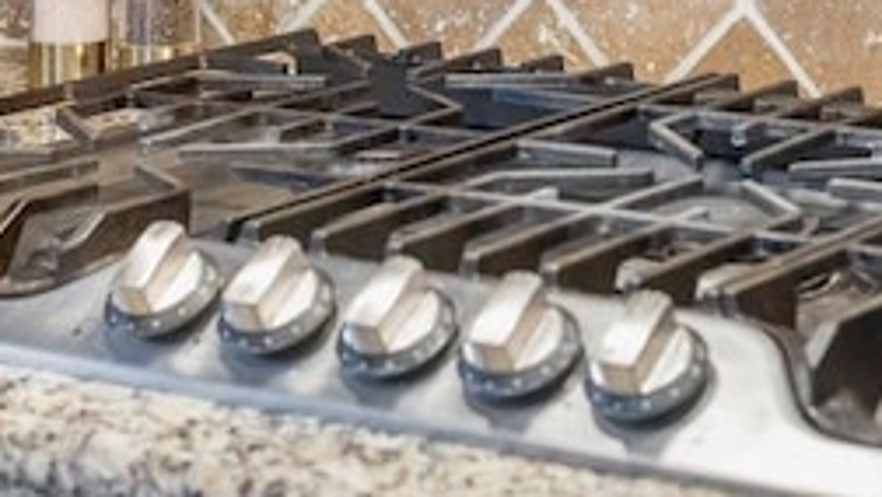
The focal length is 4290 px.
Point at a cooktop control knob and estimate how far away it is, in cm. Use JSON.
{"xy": [649, 365], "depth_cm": 178.3}
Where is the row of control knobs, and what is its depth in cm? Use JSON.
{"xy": [414, 327], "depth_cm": 183.9}
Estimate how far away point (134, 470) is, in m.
1.797
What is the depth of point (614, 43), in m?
2.532
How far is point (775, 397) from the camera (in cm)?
177.8
